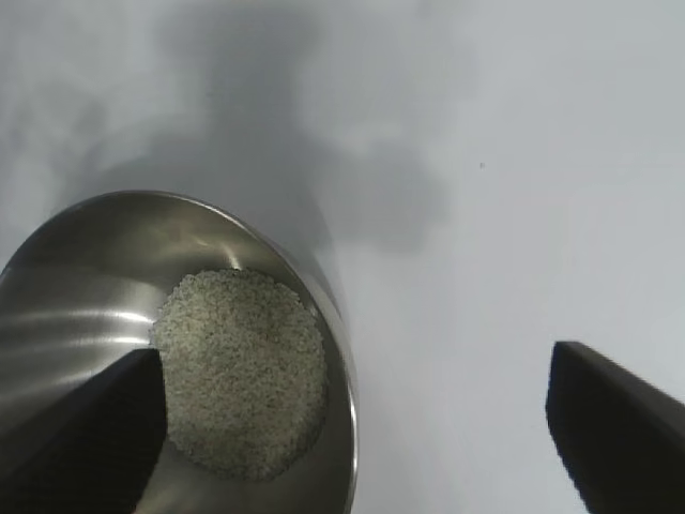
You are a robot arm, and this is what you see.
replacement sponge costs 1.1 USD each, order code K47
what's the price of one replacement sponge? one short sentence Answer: One replacement sponge costs 1.1 USD.
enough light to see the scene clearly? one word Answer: Yes
How far away from the viewer does the spot at pixel (x=406, y=129) sit? Reply in plain English. Answer: 28.3 cm.
So how much further back is the spot at pixel (x=56, y=131) than the spot at pixel (x=636, y=67), then? Reply in plain English. Answer: By about 8.2 cm.
Please tell me the depth of the bowl near (x=63, y=280) as seen from the camera. Reply in plain English. Answer: 26.8 cm or so.
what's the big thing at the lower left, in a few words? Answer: shiny metal bowl
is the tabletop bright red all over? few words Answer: no, it's pale grey-white
